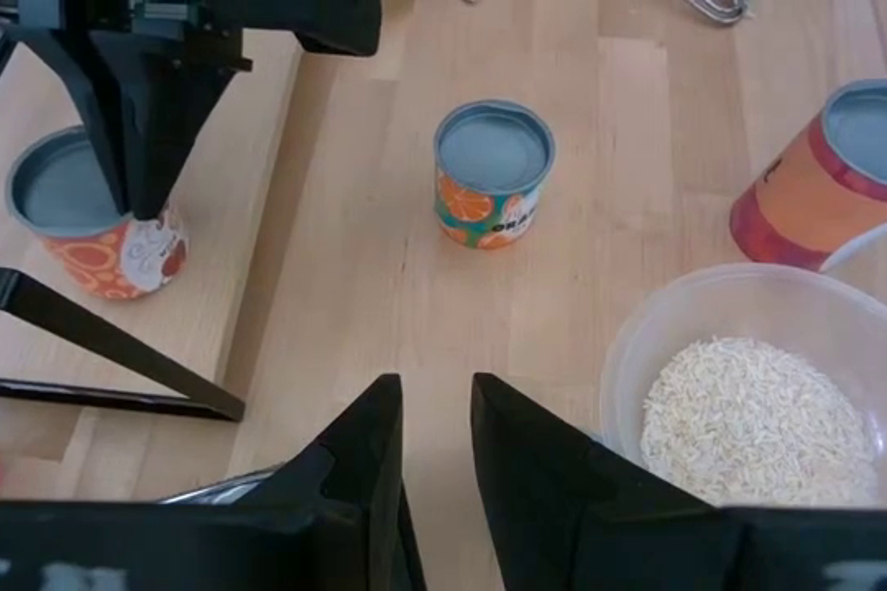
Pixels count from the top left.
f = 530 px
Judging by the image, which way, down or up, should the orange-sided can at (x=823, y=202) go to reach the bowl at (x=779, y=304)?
down
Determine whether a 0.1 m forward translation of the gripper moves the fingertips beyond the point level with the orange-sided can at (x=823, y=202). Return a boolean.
false
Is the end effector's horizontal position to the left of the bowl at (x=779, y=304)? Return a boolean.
true
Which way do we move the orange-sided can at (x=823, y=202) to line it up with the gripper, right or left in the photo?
left
